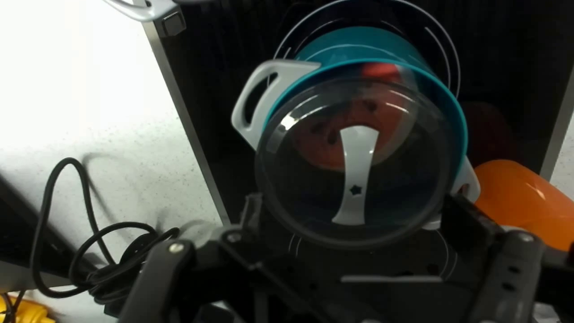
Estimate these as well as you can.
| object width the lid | 10.2 cm. |
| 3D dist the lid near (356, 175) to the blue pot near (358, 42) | 7.0 cm. |
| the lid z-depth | 17.0 cm. |
